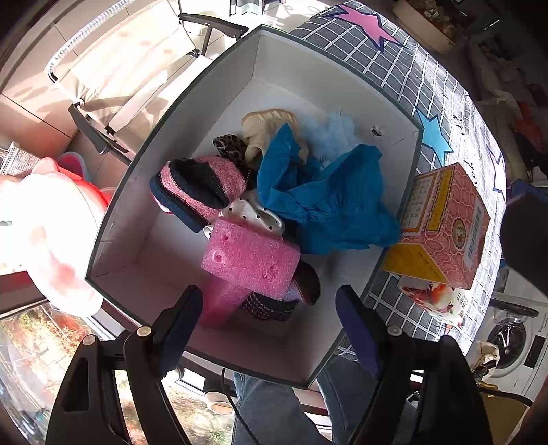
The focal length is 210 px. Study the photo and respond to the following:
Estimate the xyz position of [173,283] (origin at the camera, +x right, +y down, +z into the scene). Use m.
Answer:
(-0.108, 0.057, 0.215)

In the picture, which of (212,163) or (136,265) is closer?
(212,163)

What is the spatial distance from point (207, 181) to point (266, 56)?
6.94 inches

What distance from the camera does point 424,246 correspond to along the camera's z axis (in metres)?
0.12

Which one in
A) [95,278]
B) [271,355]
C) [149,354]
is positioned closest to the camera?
[149,354]

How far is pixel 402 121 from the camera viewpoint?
175 millimetres

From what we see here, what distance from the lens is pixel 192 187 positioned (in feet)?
0.44

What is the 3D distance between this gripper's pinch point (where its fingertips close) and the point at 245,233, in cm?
4.5

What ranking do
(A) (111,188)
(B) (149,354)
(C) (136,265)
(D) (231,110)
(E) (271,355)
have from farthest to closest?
(A) (111,188)
(D) (231,110)
(C) (136,265)
(E) (271,355)
(B) (149,354)

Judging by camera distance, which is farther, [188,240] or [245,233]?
[188,240]

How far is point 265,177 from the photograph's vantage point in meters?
0.15

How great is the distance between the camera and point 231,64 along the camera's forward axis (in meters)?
0.15

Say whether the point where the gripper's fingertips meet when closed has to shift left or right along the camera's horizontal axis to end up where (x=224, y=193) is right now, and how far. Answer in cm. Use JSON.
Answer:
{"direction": "left", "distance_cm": 3.1}

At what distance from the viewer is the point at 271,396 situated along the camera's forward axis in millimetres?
282

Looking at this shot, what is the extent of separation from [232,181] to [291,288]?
10.1cm

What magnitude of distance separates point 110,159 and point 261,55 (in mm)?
869

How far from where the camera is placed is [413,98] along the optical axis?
0.897 feet

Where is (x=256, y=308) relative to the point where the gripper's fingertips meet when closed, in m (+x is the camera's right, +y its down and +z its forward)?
(-0.011, 0.037, 0.060)

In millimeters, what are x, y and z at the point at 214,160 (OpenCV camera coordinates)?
(-43, -59, 158)

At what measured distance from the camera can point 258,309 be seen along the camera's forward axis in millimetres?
191

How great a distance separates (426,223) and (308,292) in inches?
4.43

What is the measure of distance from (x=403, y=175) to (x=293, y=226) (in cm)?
11.4

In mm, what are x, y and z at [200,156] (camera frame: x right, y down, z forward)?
(-78, -88, 220)

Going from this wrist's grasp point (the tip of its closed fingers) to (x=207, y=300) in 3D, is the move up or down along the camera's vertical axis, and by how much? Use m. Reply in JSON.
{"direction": "down", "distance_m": 0.028}

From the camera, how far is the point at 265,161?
15.0 centimetres

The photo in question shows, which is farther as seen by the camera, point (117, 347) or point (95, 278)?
point (95, 278)

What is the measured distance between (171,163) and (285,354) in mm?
198
